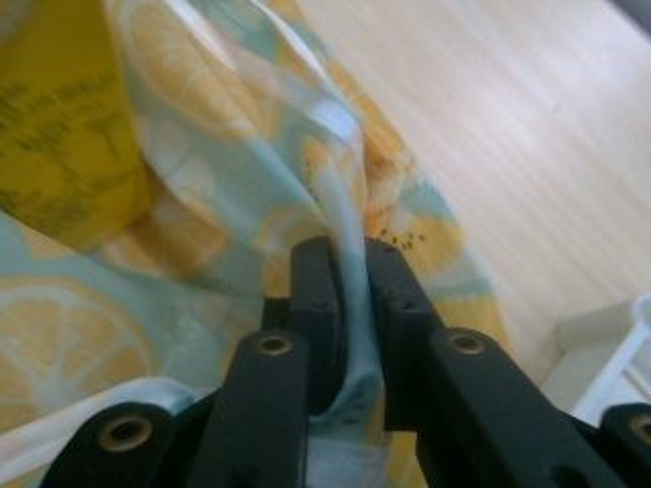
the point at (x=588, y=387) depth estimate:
147 mm
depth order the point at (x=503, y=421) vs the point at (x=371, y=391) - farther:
the point at (x=371, y=391)
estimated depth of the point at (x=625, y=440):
56 mm
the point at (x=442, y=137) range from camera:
212 mm
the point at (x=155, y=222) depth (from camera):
153 mm
